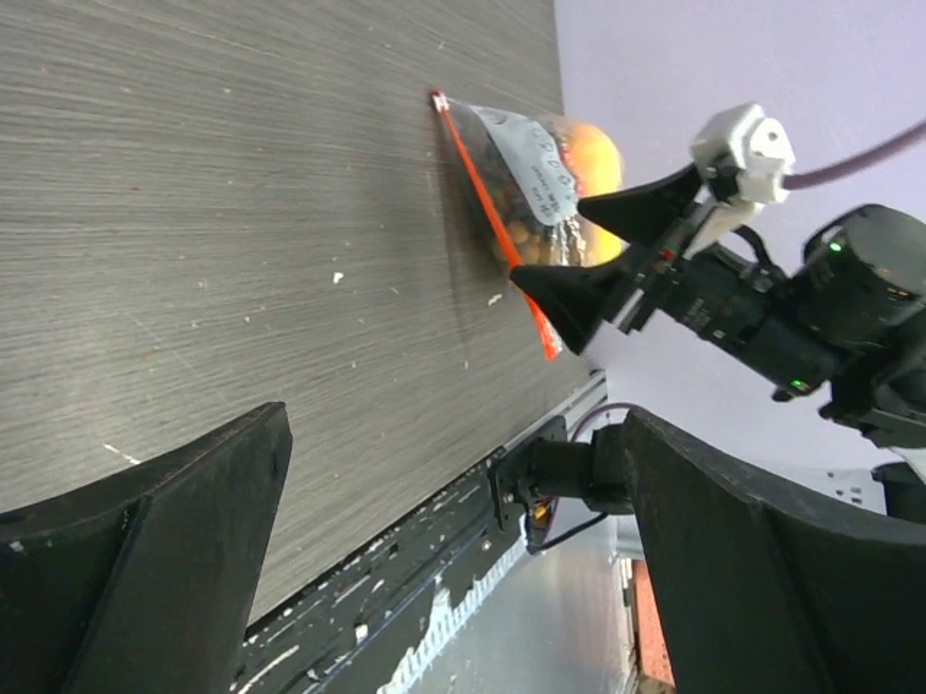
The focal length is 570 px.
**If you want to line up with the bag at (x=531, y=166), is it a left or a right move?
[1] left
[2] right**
2

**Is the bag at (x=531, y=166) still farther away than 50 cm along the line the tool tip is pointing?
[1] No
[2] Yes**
1

